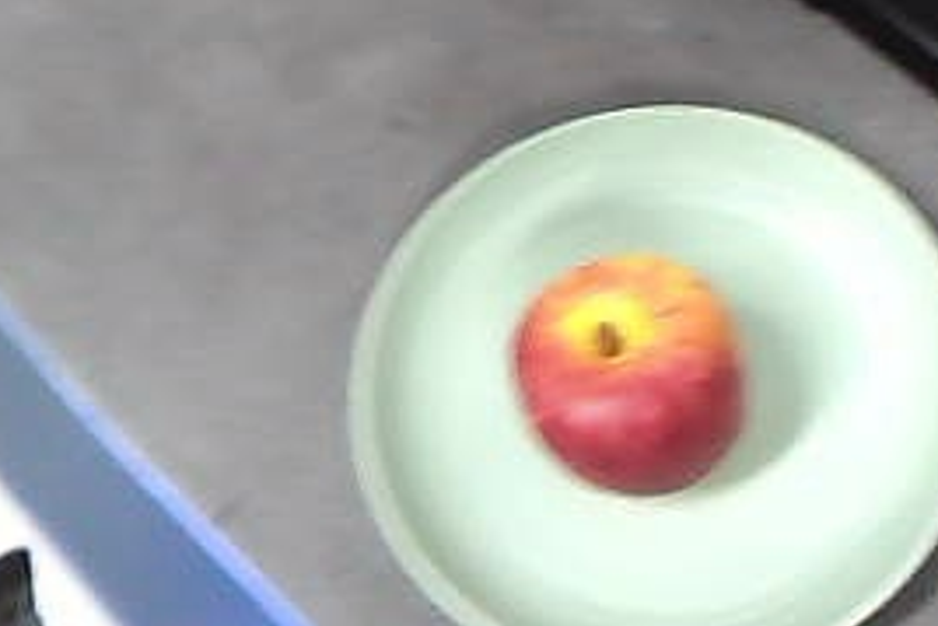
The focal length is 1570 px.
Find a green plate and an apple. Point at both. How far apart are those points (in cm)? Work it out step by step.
Green plate: pixel (715, 582), depth ≈ 49.5 cm
Apple: pixel (631, 361), depth ≈ 46.4 cm
Gap in the image plane ≈ 7.6 cm
Depth gap = 49.5 − 46.4 = 3.1 cm
Total distance = √(gap in the image plane² + depth gap²) = √(7.6² + 3.1²) = 8.2 cm
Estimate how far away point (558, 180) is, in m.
0.551
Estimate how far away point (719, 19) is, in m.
0.585
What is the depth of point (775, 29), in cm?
57.9
